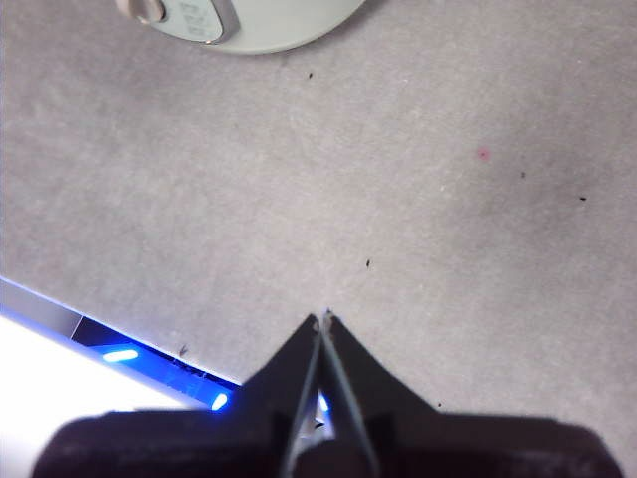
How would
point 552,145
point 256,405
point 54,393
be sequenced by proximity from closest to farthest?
point 256,405 → point 54,393 → point 552,145

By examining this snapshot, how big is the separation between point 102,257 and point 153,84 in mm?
151

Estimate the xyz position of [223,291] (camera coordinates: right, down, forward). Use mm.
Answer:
(-78, 43, 368)

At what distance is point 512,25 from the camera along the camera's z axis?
0.388 metres

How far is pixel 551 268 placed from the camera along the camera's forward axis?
0.370 m

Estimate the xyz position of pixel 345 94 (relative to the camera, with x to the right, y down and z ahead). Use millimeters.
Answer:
(23, -123, 383)

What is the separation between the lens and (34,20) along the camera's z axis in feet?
1.267

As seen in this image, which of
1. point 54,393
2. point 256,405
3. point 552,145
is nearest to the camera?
point 256,405

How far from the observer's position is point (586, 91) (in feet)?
1.257

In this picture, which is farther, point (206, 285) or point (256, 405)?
point (206, 285)

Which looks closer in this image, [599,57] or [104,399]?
[104,399]

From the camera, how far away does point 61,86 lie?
1.252 ft

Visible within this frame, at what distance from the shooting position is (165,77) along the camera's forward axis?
38.3 centimetres

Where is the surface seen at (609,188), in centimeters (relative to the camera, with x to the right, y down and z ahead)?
(24.5, -4.3, 37.6)

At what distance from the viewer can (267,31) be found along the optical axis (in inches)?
13.11

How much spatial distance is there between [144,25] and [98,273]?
0.699 ft

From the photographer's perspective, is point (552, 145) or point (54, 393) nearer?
point (54, 393)

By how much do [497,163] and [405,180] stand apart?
0.079 meters

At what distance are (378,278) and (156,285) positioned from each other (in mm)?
181

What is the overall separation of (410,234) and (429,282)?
4.3 centimetres

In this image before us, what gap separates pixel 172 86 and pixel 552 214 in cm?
33.6

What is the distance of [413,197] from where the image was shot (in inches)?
14.78

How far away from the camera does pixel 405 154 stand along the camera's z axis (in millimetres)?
379
